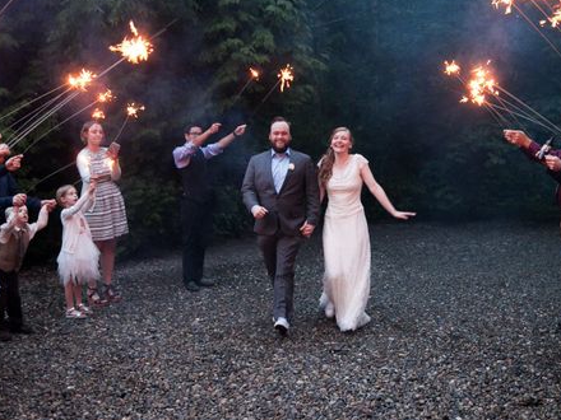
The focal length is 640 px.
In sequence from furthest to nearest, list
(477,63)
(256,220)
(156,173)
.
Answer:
(477,63), (156,173), (256,220)

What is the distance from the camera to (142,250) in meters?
13.4

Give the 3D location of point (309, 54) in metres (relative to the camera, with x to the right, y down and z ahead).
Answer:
(0.65, -3.50, 14.35)

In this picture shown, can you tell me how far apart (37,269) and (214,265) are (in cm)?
324

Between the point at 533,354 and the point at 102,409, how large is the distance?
3990 mm

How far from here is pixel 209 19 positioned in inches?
501

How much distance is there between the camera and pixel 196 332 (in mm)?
7457

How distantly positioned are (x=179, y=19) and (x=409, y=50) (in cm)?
780

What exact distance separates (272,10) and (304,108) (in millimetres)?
3980

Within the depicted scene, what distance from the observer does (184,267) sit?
992 centimetres

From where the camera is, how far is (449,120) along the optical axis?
17.8 m

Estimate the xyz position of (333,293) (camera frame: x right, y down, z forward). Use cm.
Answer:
(61, 95, 735)

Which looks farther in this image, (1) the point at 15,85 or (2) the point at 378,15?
(2) the point at 378,15

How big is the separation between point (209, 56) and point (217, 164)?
2.42m

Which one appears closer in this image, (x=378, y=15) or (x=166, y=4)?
(x=166, y=4)

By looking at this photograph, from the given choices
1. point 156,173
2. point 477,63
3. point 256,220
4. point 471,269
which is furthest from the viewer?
point 477,63

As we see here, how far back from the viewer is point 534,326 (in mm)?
7197

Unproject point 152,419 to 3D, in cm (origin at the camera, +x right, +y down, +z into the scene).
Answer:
(-98, 161, 507)

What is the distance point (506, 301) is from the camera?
8575 mm

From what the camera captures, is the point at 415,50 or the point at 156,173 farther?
the point at 415,50

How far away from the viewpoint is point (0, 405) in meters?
5.43

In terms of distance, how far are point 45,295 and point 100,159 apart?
2.54 metres

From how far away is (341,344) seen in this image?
6734 mm
